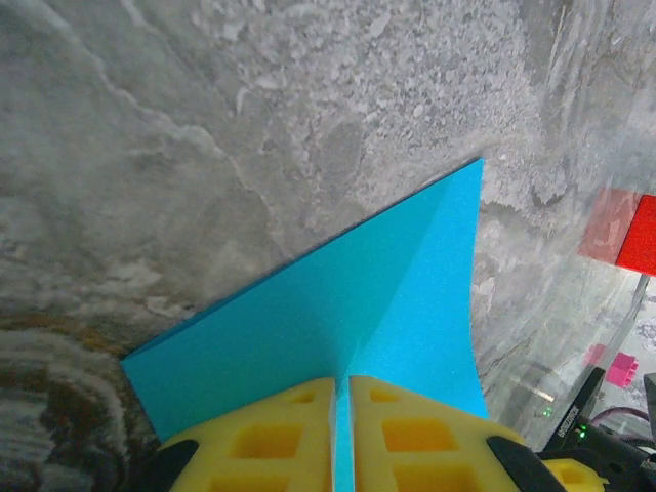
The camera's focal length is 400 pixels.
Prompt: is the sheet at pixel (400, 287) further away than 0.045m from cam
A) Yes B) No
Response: A)

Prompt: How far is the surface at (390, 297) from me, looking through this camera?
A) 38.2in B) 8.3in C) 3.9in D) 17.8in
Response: C)

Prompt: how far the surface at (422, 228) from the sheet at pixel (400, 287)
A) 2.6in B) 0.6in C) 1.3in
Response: B)

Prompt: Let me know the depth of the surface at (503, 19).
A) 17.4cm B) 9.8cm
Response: B)

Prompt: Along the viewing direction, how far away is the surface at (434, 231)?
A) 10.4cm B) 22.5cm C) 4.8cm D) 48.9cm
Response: A)

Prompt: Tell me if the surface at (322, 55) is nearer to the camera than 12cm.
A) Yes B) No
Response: A)

